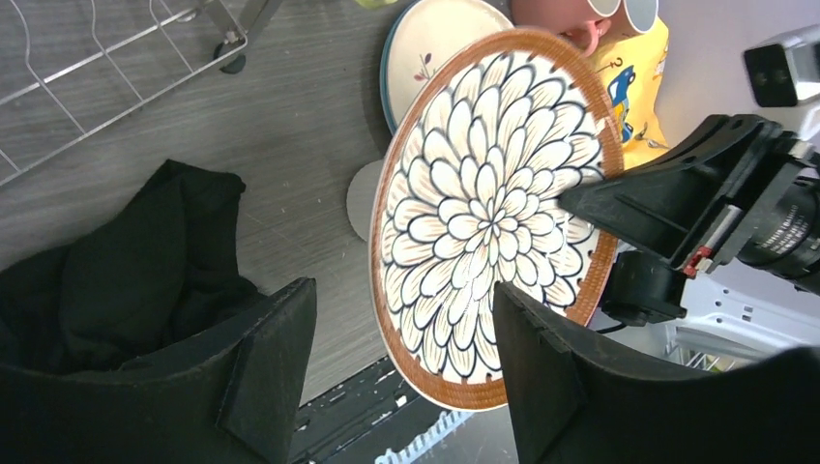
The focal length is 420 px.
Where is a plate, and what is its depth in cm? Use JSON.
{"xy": [505, 137], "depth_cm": 24.0}
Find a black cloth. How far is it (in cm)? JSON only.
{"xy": [112, 295], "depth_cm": 25.0}
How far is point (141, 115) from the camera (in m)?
0.301
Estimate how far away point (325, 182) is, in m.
0.385
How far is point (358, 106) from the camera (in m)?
0.400
